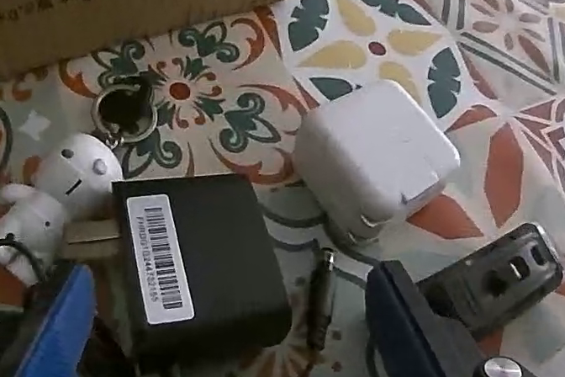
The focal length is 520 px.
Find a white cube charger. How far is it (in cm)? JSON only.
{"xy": [371, 155], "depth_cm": 15.5}
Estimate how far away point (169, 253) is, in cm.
13.1
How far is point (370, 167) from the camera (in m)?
0.152
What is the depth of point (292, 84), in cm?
20.7
